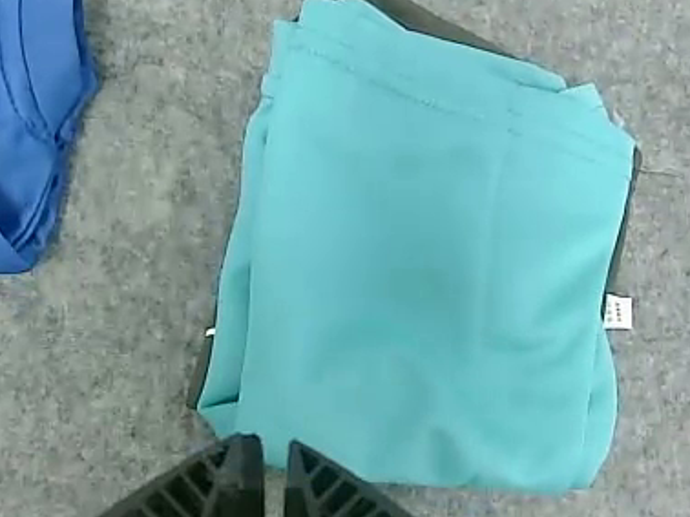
Edge to edge, how wide is the teal shirt located at (429, 274)? Answer in m. Reply in plain English.

The physical width of the teal shirt located at (429, 274) comes out to 0.141m.

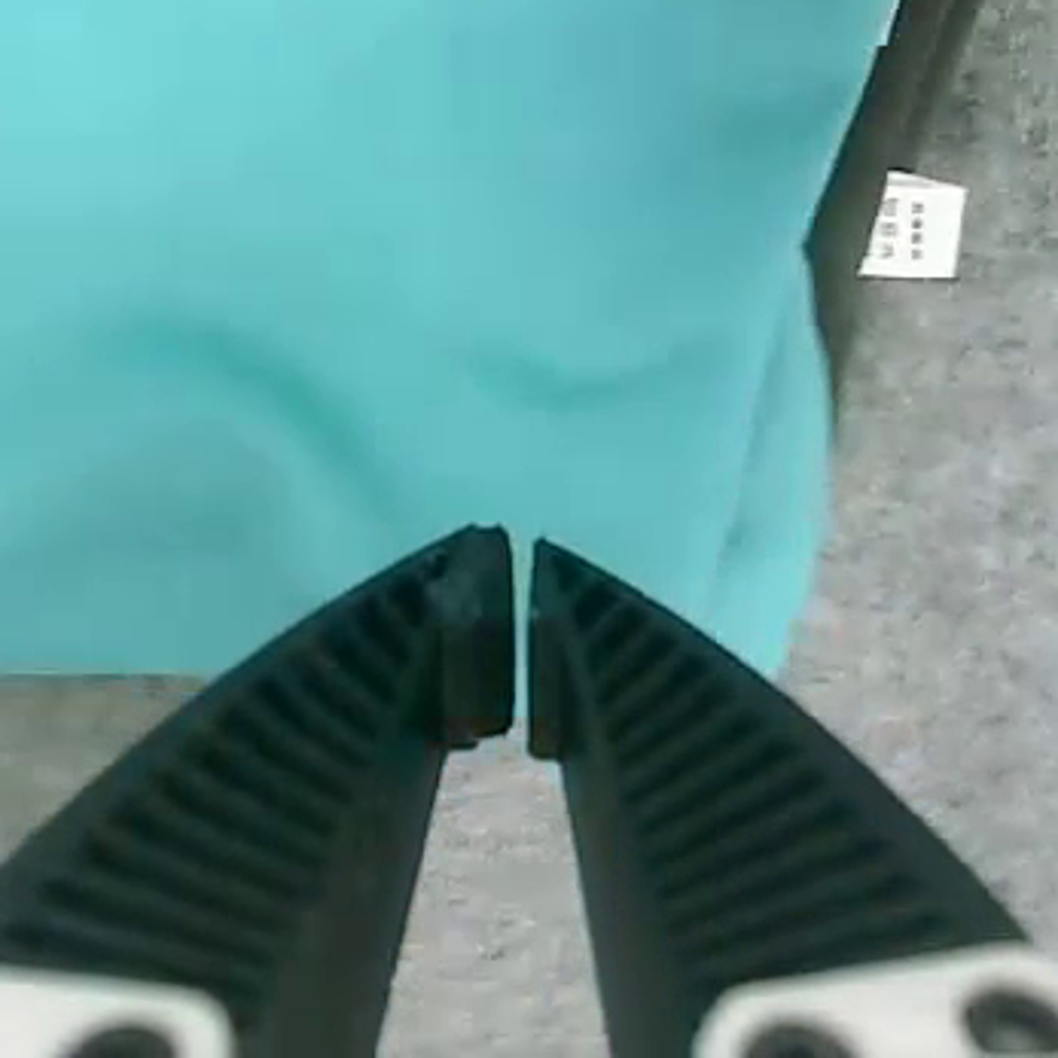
Edge to edge, how wide is the white label located at (919, 227)? Answer in m. Reply in plain English.

The physical width of the white label located at (919, 227) comes out to 0.012m.

